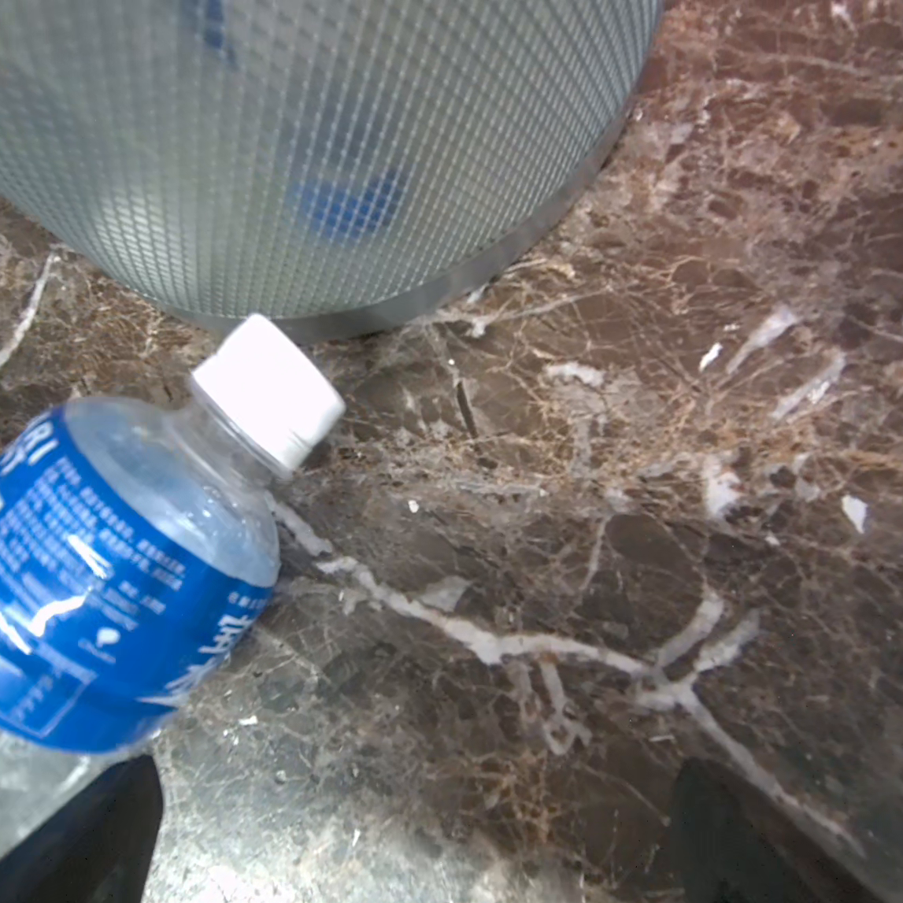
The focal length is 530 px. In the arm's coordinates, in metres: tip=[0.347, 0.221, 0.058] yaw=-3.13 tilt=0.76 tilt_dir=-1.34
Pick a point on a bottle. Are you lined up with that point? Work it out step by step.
Bottle: pixel (54, 589)
Going straight down, the gripper lands at: (440, 745)
Gap right in the picture: about -0.059 m
Gap up in the picture: about 0.034 m
Picture right, in the arm's axes = (cos(yaw), sin(yaw)) = (cos(-3.13), sin(-3.13)) = (-1.000, -0.012)
Picture up, in the arm's axes = (-sin(yaw), cos(yaw)) = (0.012, -1.000)
Move = gap right * picture right + gap up * picture up = -0.059 * (-1.000, -0.012) + 0.034 * (0.012, -1.000) = (0.059, -0.033) m
Goal = tip + move = (0.347, 0.221) + (0.059, -0.033) = (0.406, 0.188) m
Length of the move = sqrt(0.059^2 + (-0.033)^2) = 0.068 m
Lined up (within 0.02 m)? 0.068 >= 0.02, so no
